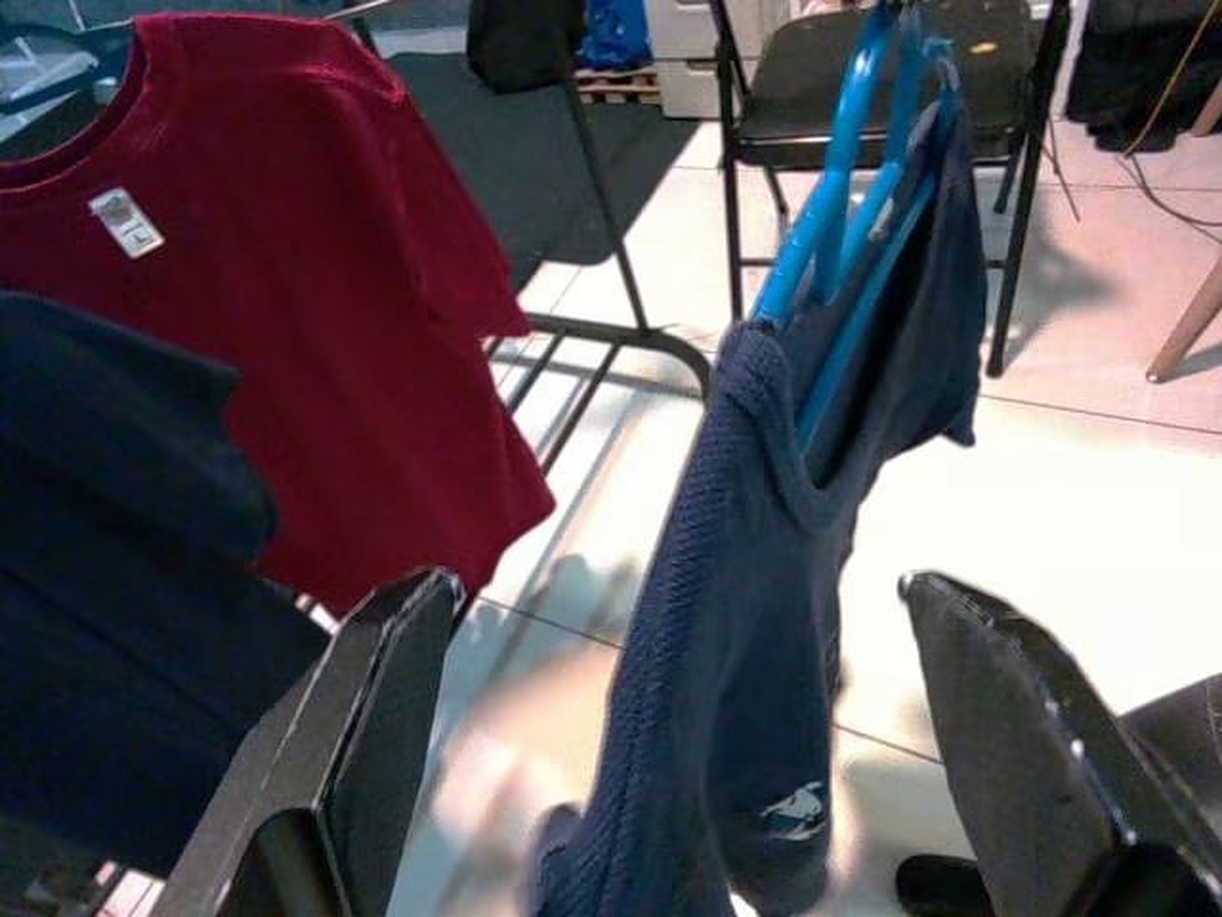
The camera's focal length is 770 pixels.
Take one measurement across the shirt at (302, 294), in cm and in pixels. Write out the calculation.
True span ≈ 50.8 cm
Endpoints: (118, 93), (520, 533)
Apparent span = √((520 - 118)² + (533 - 93)²) = 596 px
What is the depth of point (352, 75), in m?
0.512
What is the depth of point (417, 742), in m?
0.090
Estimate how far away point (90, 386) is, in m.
0.367
